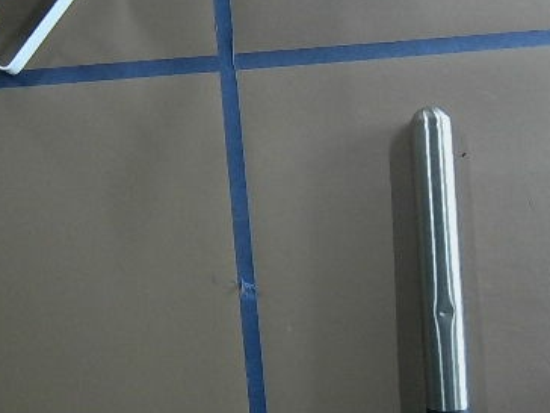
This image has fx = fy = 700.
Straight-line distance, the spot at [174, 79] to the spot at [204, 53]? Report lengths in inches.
0.9 in
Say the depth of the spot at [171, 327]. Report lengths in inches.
16.3 in
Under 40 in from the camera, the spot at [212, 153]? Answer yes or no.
Yes
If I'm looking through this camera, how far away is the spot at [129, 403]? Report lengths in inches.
16.2 in
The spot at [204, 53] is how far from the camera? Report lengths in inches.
16.5 in
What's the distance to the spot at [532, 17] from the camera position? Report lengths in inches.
16.5 in
